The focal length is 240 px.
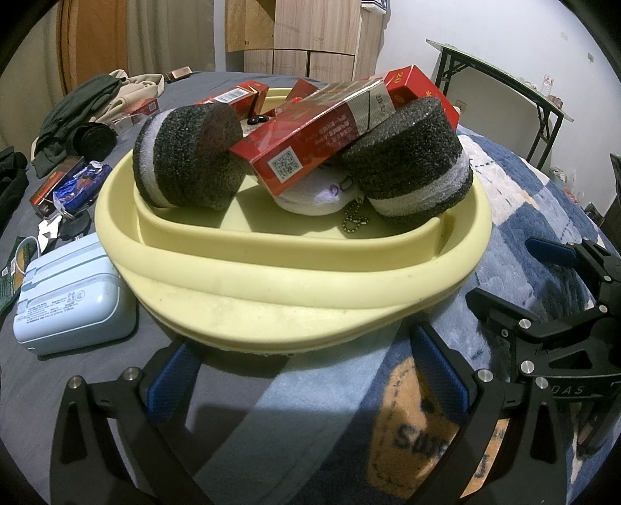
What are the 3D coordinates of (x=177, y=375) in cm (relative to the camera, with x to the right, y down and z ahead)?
(-4.9, 4.6, 7.4)

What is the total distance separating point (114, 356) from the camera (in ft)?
0.30

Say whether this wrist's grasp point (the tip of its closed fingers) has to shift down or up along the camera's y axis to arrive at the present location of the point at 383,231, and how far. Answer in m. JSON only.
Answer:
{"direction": "up", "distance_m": 0.048}

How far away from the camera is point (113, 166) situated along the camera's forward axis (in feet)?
0.63

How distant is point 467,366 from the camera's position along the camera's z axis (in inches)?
2.65

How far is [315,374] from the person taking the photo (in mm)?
93

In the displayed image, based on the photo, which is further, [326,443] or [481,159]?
[481,159]

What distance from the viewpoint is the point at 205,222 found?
12.6 cm

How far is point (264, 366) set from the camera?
0.10m

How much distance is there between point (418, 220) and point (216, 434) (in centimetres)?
13.4

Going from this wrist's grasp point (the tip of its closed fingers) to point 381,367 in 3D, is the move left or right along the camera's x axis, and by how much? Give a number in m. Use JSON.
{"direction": "right", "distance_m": 0.034}

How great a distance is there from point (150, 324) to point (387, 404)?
12.4cm

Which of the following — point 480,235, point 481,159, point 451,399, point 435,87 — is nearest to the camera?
point 451,399

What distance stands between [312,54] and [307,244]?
1.95 meters

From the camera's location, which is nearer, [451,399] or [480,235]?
[451,399]

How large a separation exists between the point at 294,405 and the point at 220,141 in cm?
12.8

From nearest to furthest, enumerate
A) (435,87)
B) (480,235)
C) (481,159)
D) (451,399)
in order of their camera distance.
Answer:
(451,399), (480,235), (435,87), (481,159)

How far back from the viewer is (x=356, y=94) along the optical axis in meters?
0.09

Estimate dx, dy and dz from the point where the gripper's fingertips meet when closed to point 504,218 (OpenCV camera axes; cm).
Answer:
(17.1, -6.7, 1.9)

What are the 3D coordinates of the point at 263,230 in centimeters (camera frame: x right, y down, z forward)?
(-2.3, -1.4, 12.5)

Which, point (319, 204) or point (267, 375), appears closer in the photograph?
point (267, 375)

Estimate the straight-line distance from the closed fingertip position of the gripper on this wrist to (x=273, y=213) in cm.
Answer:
6.1

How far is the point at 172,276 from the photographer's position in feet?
0.22

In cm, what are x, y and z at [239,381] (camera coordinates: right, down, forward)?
(-2.9, 5.4, 9.1)

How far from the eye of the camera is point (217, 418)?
0.260ft

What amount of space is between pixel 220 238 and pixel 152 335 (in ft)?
0.23

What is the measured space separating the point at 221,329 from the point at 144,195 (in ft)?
0.30
